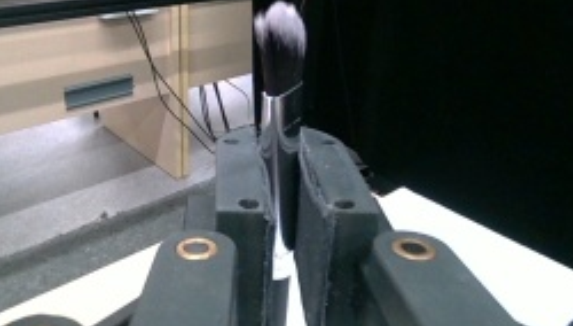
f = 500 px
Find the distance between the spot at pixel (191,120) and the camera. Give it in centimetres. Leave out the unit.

170.2

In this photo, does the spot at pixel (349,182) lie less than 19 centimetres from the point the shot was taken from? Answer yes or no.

yes

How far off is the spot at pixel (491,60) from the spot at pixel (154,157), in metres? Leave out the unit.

1.159

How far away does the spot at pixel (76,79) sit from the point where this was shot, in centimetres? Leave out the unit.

131.3

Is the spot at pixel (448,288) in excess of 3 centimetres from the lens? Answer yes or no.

yes

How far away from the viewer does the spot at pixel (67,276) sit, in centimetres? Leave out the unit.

126.5

